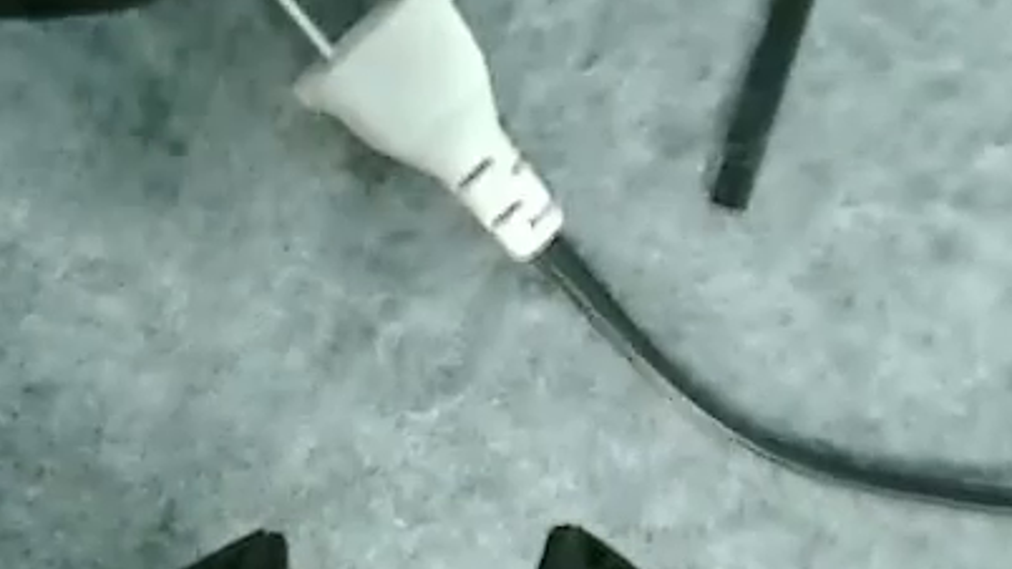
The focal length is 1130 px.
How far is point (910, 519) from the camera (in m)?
0.18
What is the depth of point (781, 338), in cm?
16.6
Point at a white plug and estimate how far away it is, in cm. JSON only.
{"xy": [404, 79], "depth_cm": 14.7}
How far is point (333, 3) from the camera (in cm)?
15.0
